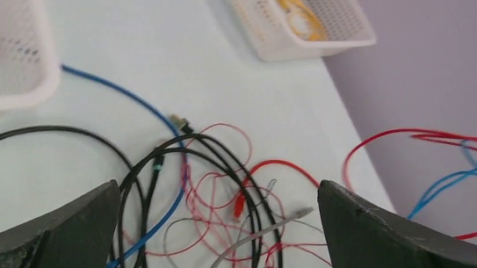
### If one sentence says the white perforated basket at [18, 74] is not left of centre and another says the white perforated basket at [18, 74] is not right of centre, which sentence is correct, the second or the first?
the second

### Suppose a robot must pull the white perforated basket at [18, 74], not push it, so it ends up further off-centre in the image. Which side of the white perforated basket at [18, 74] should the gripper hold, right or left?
left

